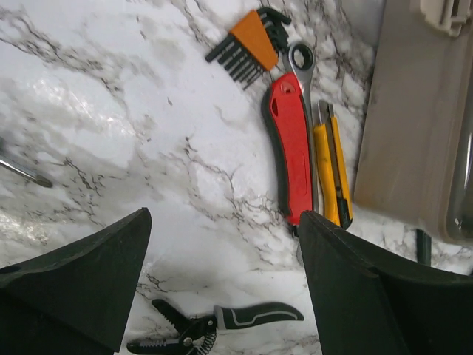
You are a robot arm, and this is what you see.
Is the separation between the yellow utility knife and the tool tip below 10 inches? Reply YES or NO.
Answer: YES
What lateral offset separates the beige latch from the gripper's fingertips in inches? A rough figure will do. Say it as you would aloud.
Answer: right by seven inches
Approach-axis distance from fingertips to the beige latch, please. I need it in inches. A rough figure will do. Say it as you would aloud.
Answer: seven inches
